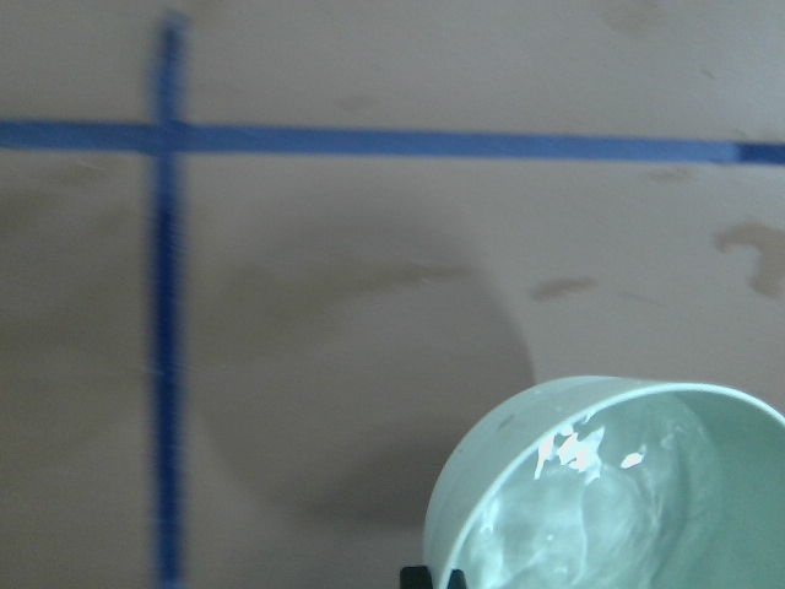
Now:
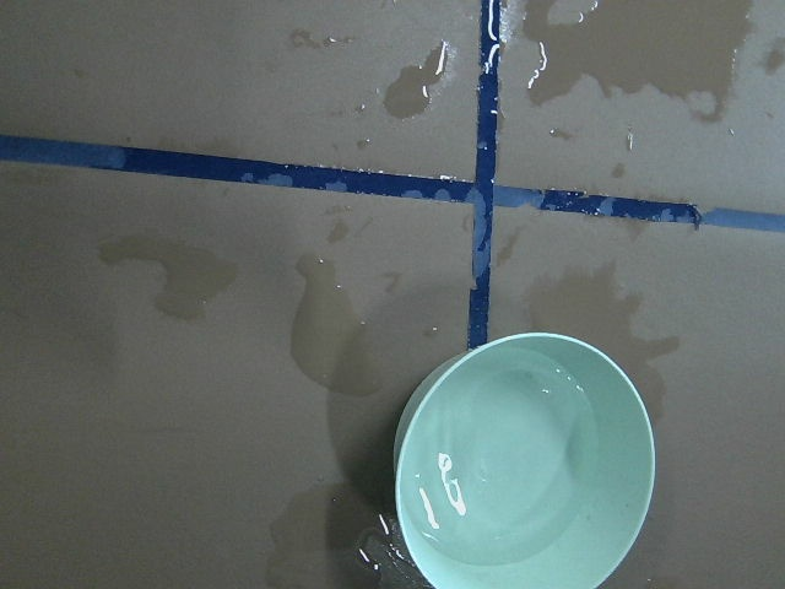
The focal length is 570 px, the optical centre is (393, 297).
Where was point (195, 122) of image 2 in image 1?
out of view
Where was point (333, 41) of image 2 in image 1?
out of view
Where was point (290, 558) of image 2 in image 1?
out of view
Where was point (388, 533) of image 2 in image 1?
out of view
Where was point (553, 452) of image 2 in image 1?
out of view
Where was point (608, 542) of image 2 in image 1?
out of view
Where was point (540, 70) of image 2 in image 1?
out of view
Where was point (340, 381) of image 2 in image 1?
out of view
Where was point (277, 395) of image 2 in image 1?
out of view
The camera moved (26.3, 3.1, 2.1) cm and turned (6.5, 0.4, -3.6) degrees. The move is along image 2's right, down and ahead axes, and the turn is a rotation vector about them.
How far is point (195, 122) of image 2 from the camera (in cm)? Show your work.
Same point in image 1: out of view, so can't triangulate
Estimated depth ≈ 24.0 cm
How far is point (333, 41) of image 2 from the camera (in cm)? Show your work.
Same point in image 1: out of view, so can't triangulate
Estimated depth ≈ 25.4 cm
